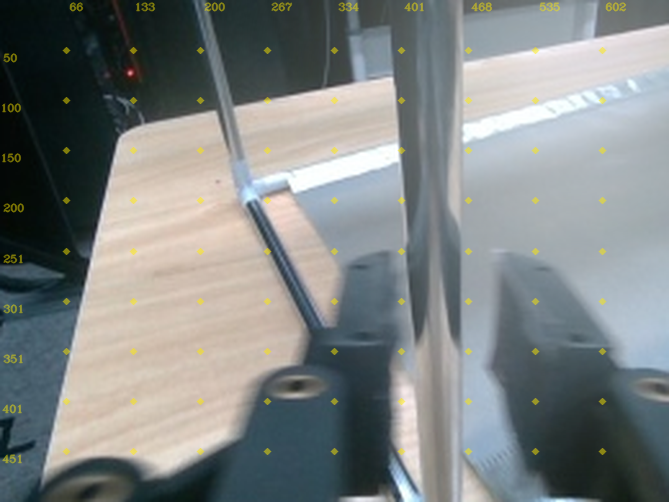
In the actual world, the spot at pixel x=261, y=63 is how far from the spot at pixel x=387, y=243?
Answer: 1302 millimetres
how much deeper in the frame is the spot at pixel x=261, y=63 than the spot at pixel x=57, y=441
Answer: 1266 millimetres
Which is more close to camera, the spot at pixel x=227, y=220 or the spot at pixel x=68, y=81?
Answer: The spot at pixel x=227, y=220
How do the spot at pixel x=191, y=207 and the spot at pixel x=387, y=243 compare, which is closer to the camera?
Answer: The spot at pixel x=387, y=243
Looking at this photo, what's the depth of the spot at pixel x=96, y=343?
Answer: 273 millimetres
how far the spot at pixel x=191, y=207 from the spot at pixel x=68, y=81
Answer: 1017 millimetres
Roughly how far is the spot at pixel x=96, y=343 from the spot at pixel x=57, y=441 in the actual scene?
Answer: 55 millimetres
